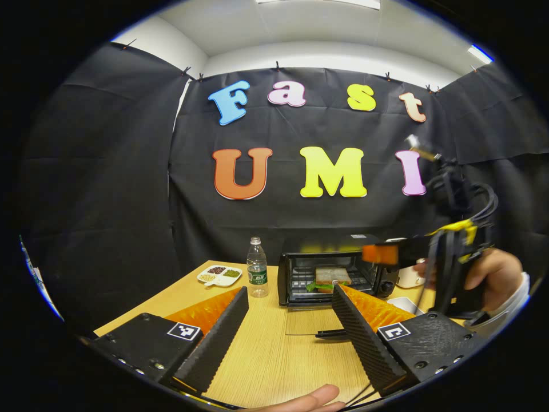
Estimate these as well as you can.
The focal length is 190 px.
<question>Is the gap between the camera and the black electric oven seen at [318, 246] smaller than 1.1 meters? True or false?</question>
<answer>true</answer>
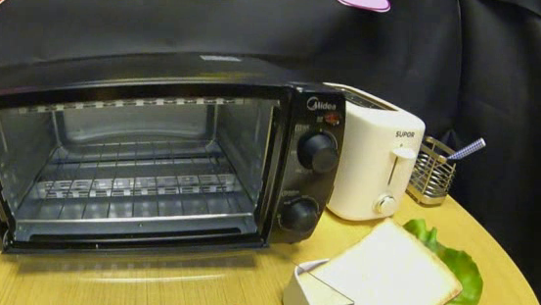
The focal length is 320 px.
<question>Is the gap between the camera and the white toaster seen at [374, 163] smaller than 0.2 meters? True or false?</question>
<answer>false</answer>
